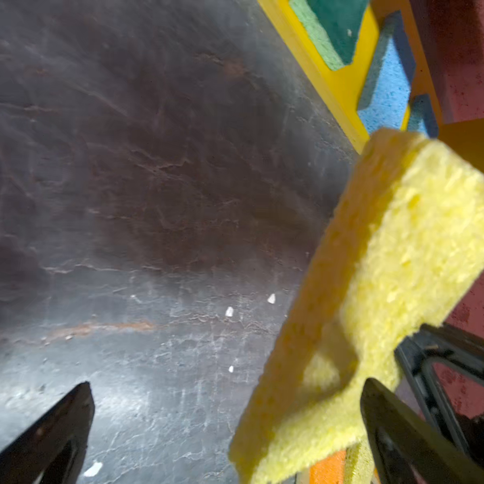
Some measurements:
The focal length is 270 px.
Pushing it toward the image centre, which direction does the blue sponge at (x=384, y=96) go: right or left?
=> left
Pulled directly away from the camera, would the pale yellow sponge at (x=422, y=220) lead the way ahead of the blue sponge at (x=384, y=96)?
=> no
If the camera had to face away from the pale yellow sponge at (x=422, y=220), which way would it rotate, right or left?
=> left
